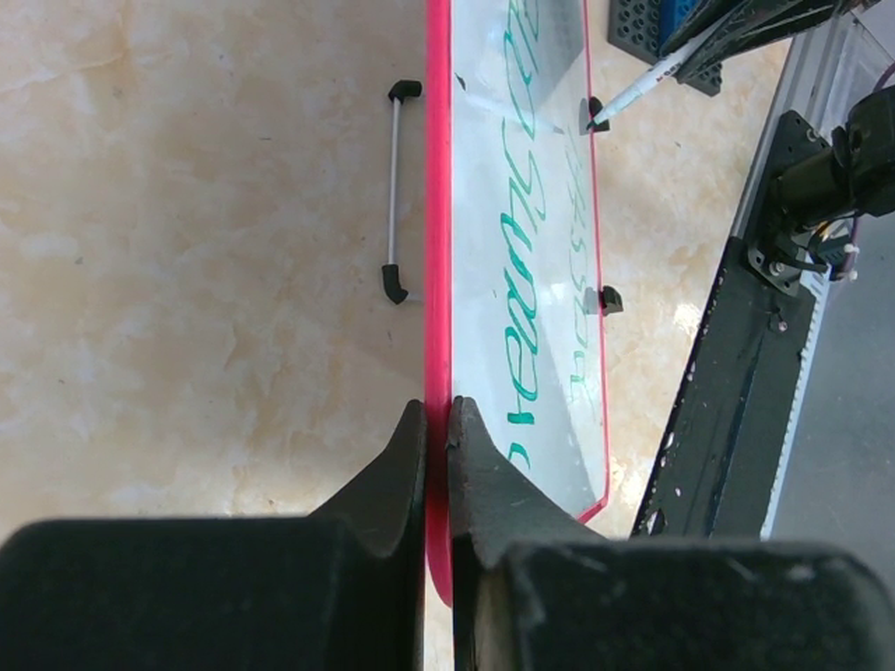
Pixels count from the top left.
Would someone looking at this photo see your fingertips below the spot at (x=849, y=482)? no
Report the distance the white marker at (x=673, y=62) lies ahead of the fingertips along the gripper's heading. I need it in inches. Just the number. 10.0
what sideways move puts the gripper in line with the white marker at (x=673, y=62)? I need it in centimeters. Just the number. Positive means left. -12.9
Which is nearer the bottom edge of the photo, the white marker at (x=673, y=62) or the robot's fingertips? the robot's fingertips
